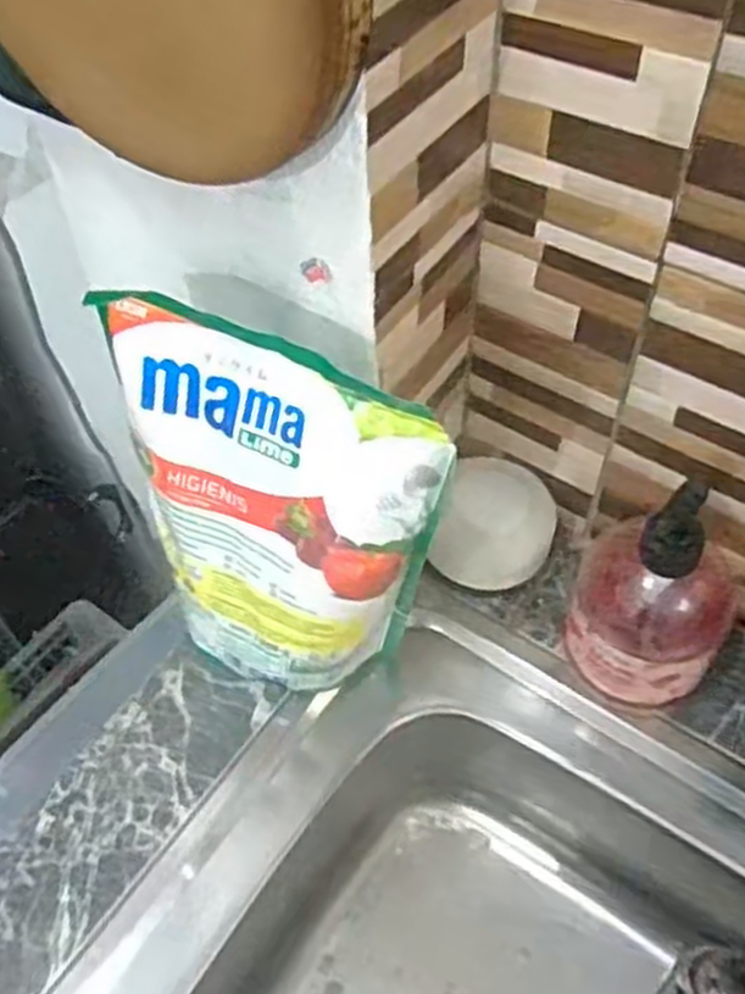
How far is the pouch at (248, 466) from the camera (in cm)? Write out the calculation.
Edge pixels: (268, 334), (268, 682)
True size: about 19.1 cm
Apparent size = 682 - 334 = 348 px
Focal length: about 940 px
Distance from the camera = focal length * true size / apparent size = 940 * 19.1 / 348 = 51.6 cm
